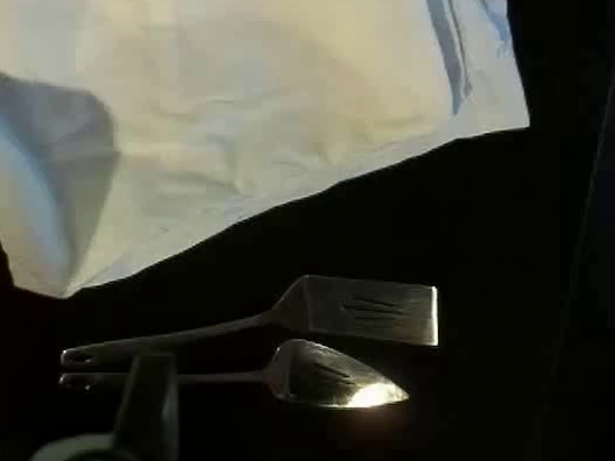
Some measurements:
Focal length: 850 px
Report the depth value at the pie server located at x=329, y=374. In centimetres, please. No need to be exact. About 68 centimetres
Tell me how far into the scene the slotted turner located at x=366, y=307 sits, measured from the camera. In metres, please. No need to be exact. About 0.64 metres
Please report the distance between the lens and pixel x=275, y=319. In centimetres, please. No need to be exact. About 65 centimetres
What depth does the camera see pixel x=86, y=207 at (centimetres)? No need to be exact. About 55 centimetres
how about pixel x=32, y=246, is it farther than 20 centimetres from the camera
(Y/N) Y
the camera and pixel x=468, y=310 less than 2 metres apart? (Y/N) Y
